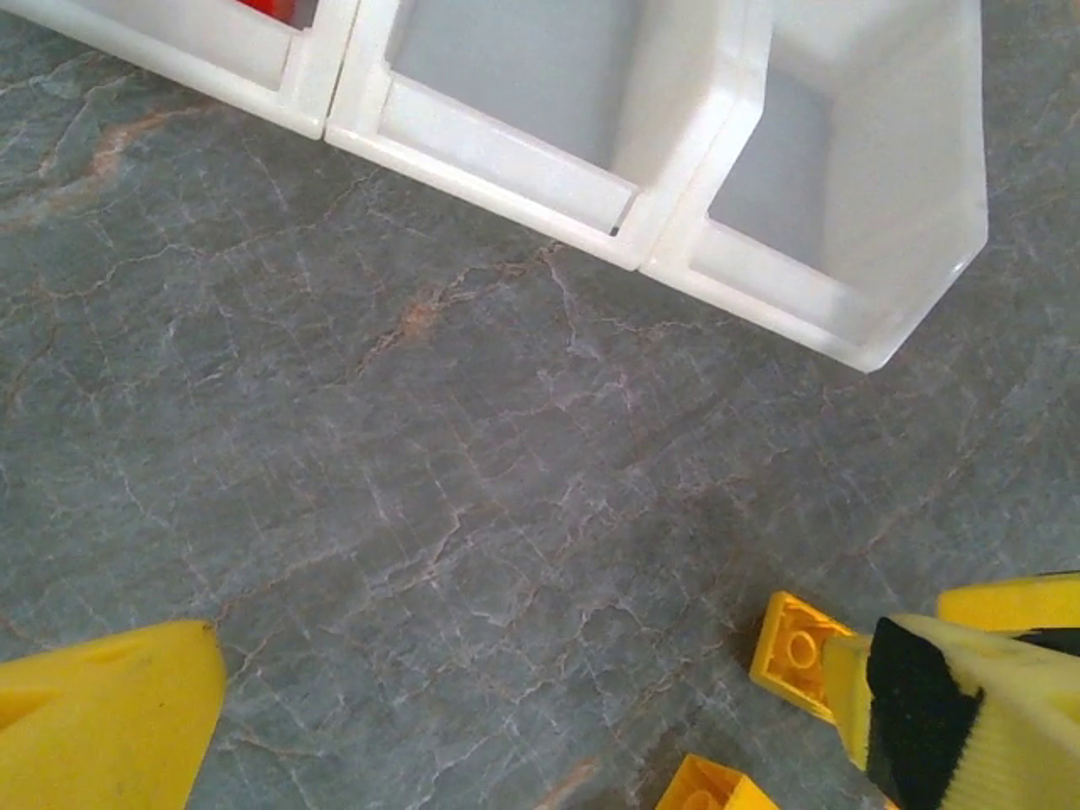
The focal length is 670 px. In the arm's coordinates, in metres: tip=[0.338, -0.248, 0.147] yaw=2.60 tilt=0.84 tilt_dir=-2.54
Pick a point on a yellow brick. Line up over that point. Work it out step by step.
Yellow brick: at (802, 650)
Where the gripper would land: (369, 629)
Offset right in the image ≈ 0.158 m
Offset up in the image ≈ -0.010 m
Image right, in the arm's axes = (cos(yaw), sin(yaw)) = (cos(2.60), sin(2.60)) = (-0.857, 0.516)
Image up, in the arm's axes = (-sin(yaw), cos(yaw)) = (-0.516, -0.857)
Move = offset right * image right + offset up * image up = 0.158 * (-0.857, 0.516) + (-0.010) * (-0.516, -0.857) = (-0.130, 0.090) m
Target = tip + move = (0.338, -0.248) + (-0.130, 0.090) = (0.208, -0.158) m
Length of the move = sqrt((-0.130)^2 + 0.090^2) = 0.158 m
Already lined up (within 0.02 m)? 0.158 >= 0.02, so no
